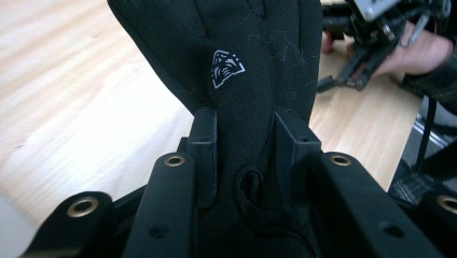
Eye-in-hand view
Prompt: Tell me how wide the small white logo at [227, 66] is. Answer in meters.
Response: 0.013 meters

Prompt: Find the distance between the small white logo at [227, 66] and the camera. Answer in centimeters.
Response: 10.2 centimeters

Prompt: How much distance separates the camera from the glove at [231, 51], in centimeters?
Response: 10.4 centimeters

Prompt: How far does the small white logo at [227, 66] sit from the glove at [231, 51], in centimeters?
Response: 0.7 centimeters

